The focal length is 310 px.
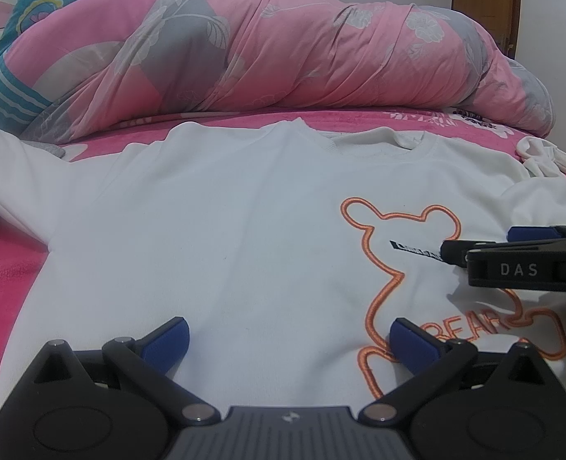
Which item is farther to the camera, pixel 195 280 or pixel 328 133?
pixel 328 133

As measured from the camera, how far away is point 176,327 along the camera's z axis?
12.2cm

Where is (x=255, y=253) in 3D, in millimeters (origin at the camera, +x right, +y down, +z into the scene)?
(-17, 14, 184)

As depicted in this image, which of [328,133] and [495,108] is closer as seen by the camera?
[328,133]

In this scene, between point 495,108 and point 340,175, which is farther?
point 495,108

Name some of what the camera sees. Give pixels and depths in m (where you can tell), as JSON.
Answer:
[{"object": "wooden door", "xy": [485, 5]}, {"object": "white sweatshirt", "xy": [220, 231], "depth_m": 0.201}, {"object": "teal pillow", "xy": [12, 95]}]

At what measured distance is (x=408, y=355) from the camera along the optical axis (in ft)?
0.372

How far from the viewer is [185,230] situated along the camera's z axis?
7.86 inches

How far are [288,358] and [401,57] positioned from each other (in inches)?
20.90

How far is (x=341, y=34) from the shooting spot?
16.83 inches

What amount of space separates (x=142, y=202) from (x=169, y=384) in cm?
18.1

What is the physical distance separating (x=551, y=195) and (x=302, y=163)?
30.4 cm

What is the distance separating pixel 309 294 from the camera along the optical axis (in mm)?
157

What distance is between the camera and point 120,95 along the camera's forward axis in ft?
1.239

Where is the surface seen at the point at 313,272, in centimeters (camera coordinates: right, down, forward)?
(1.7, 2.4, 17.1)

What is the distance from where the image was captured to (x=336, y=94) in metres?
0.475

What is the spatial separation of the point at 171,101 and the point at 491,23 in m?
2.260

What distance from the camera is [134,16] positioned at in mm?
346
